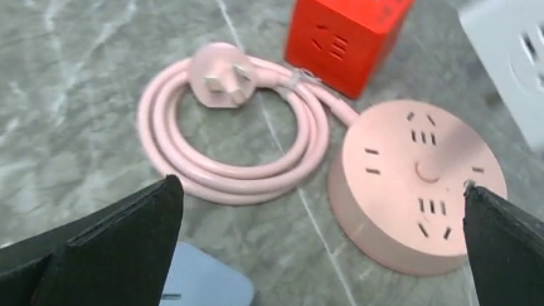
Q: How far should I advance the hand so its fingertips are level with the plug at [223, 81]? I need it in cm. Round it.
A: 12 cm
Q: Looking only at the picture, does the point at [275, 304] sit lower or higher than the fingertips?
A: lower
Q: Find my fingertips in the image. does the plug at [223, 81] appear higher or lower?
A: higher
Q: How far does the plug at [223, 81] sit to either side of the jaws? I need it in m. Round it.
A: 0.06 m left
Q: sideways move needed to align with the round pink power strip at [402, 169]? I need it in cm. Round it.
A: 4 cm right
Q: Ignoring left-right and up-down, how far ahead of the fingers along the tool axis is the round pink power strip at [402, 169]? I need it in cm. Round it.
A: 8 cm
